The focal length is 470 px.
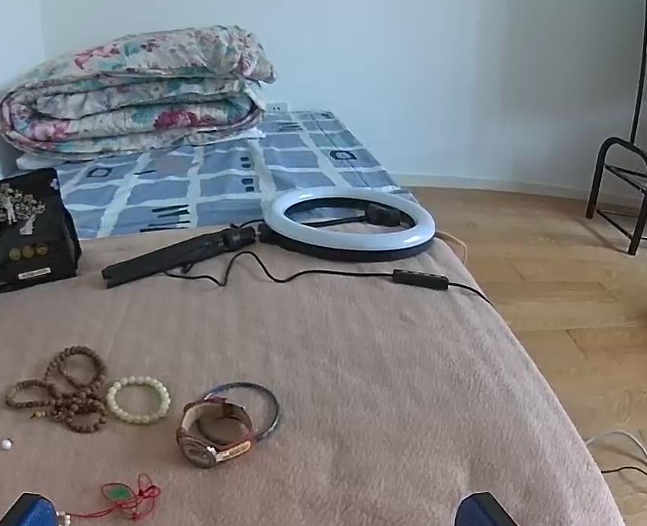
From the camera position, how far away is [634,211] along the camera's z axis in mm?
1865

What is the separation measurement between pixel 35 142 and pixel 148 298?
33.94 inches

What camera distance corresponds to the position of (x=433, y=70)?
5.460 feet

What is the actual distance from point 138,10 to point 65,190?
86.4 cm

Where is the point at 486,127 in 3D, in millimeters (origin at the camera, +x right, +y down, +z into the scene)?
(665, -569, 1794)

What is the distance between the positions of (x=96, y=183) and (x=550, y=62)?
174.9 centimetres

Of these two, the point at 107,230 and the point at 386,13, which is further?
the point at 386,13

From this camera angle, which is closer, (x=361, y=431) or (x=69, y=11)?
(x=361, y=431)

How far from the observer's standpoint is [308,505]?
0.296 metres

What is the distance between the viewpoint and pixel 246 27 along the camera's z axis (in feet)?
4.899

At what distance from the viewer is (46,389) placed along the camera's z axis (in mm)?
378

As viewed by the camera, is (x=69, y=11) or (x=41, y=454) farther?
(x=69, y=11)

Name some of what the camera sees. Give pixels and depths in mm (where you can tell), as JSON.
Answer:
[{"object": "red-corded green pendant", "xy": [129, 493], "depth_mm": 289}, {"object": "thin dark bangle", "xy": [259, 407]}]

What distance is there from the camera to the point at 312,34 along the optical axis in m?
1.543

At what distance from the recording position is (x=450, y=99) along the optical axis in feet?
5.663

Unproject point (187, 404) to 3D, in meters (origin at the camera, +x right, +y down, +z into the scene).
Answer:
(-0.114, 0.118, 0.375)

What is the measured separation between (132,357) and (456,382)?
31.0 cm

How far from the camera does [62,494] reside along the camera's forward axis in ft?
0.916
